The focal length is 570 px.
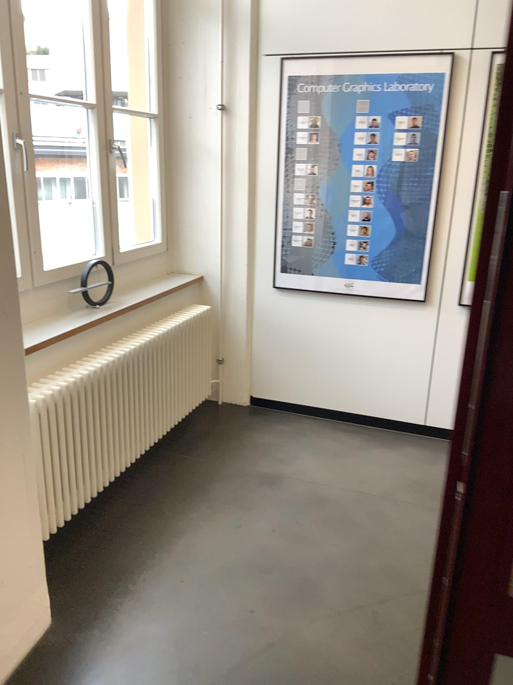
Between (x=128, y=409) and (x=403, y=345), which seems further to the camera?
(x=403, y=345)

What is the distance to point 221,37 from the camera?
128 inches

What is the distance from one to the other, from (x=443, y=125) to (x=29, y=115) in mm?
2483

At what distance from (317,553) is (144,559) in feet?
2.39

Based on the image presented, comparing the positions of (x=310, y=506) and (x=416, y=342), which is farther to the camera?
(x=416, y=342)

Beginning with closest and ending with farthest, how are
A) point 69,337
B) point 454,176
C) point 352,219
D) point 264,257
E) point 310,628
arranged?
point 310,628, point 69,337, point 454,176, point 352,219, point 264,257

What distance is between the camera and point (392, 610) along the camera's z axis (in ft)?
6.97

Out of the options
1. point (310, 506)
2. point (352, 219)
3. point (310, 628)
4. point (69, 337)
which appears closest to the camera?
point (310, 628)

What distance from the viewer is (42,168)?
11.9 ft

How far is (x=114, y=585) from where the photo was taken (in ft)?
7.26

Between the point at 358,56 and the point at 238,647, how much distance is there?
2839 millimetres

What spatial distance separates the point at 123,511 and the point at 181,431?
2.74 ft

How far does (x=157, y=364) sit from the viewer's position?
300cm

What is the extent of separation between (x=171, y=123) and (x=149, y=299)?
113 centimetres

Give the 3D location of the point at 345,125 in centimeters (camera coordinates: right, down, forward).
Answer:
(49, -115, 315)

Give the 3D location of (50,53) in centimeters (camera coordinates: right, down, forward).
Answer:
(-133, -182, 370)

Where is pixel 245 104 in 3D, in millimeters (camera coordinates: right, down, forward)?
(-56, -1334, 3305)

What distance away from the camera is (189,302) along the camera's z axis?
3.43 meters

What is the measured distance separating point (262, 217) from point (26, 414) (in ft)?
6.85

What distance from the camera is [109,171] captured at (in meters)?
2.96

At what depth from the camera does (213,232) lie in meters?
3.59

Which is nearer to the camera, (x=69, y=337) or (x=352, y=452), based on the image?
(x=69, y=337)

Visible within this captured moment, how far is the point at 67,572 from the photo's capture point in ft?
7.45
